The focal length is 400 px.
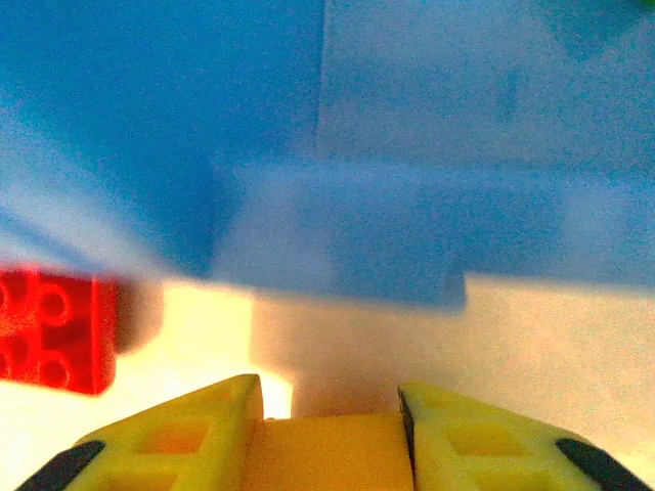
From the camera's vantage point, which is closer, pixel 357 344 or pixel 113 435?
pixel 113 435

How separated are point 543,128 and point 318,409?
8.6 centimetres

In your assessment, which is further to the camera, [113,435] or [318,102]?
[318,102]

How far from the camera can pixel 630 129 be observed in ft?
0.269

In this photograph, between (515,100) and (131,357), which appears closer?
(515,100)

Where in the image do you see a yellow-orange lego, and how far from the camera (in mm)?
[325, 454], 75 mm

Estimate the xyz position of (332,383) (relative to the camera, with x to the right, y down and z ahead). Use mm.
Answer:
(2, 35, 104)

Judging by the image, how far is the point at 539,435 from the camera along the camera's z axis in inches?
2.52

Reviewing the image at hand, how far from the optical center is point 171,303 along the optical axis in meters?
0.110

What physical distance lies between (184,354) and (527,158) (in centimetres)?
9.9

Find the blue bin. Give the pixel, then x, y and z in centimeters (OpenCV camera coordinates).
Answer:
(430, 153), at (2.4, -2.1, 9.0)

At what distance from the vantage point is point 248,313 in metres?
0.106

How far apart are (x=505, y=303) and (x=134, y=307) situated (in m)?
0.097

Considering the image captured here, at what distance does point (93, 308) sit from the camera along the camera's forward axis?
0.302ft

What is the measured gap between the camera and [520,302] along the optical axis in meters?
0.093

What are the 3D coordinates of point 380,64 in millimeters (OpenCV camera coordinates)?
(13, -41, 91)

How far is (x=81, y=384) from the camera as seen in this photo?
0.309 ft

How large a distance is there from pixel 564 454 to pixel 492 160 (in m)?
0.058

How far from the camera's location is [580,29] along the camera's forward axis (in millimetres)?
82
